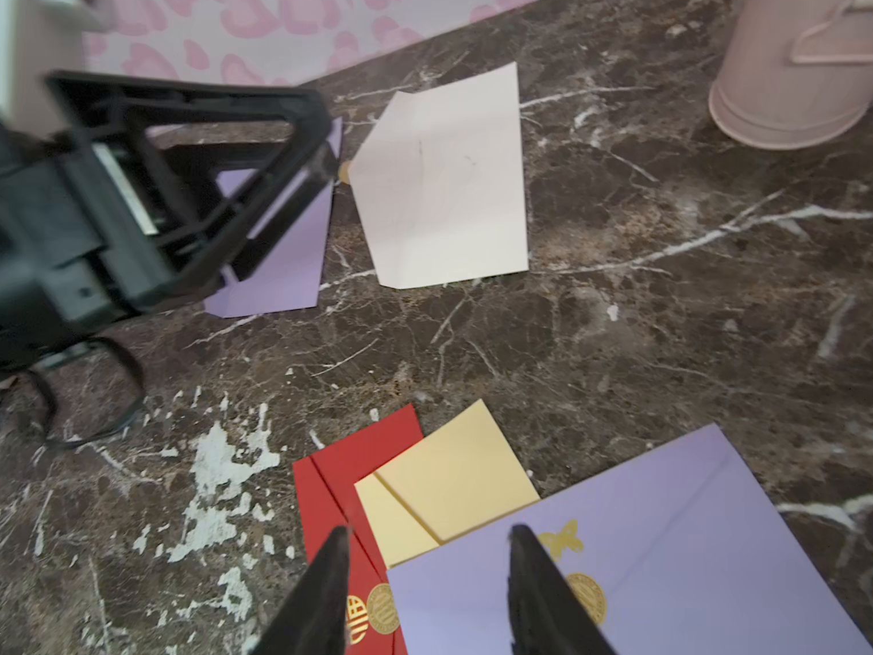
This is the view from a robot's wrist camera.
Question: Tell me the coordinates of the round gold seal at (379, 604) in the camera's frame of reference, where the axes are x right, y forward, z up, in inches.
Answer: (-1.2, 10.0, -6.7)

